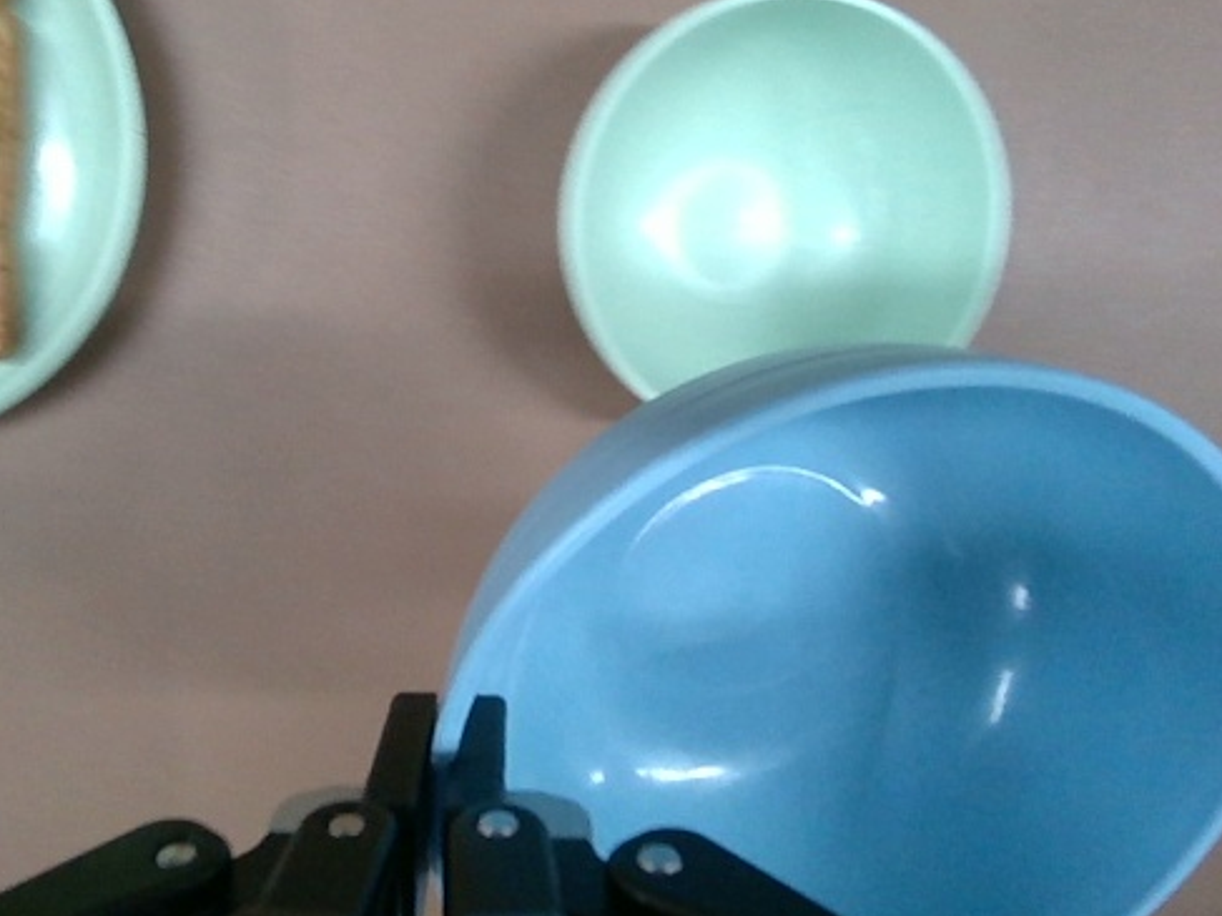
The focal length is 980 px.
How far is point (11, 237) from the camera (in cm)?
31.0
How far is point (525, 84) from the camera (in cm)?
32.9
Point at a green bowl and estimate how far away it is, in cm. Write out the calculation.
Pixel: (786, 181)
Opposite edges: (559, 217), (999, 142)
Size in the image = sqrt((999 - 559)^2 + (217 - 142)^2) = 446 px
Physical size ≈ 13.6 cm
Distance from the camera = focal length * physical size / size in the image = 980 * 13.6 / 446 = 29.9 cm
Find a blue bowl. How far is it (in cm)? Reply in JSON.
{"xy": [919, 623], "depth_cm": 18.9}
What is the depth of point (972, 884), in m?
0.17
